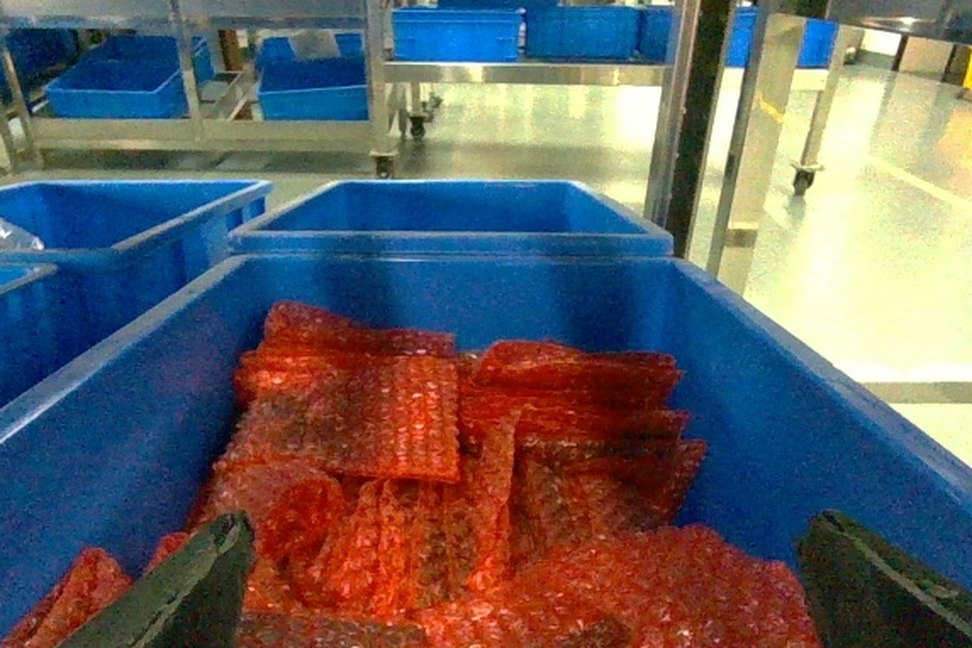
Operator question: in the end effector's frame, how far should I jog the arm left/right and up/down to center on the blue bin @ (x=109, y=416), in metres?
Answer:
0.168 metres to the left and 0.098 metres down
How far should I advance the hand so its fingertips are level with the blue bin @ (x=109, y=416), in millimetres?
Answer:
Approx. 178 millimetres
